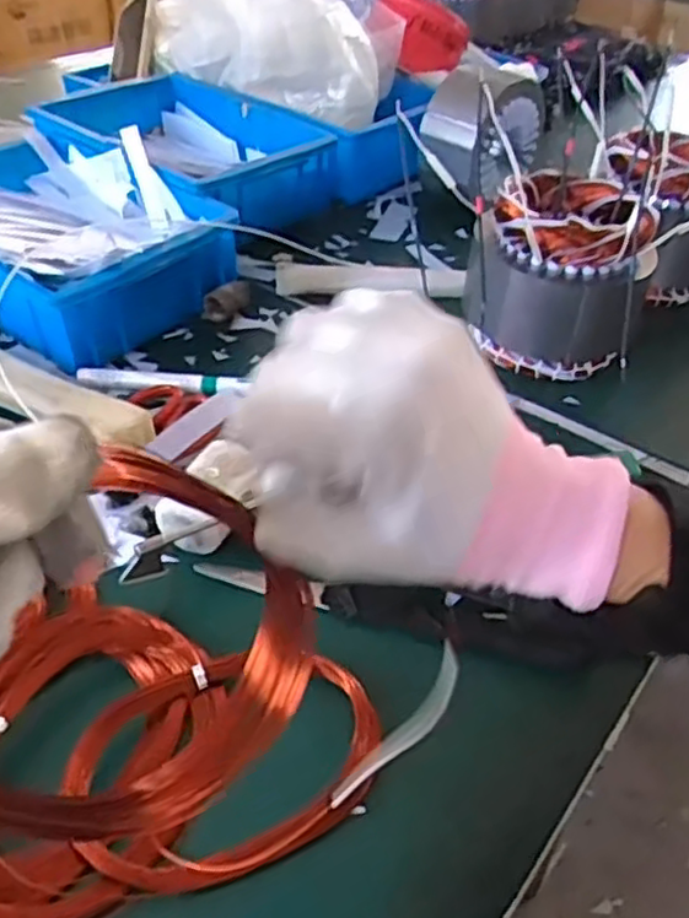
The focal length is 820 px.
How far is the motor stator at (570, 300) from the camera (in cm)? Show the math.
Edge pixels: (469, 258), (636, 318)
Actual span ≈ 15.1 cm
Apparent span = sqrt((636 - 469)^2 + (318 - 258)^2) = 177 px
Depth = focal length * actual span / apparent span = 820 * 15.1 / 177 = 70.0 cm
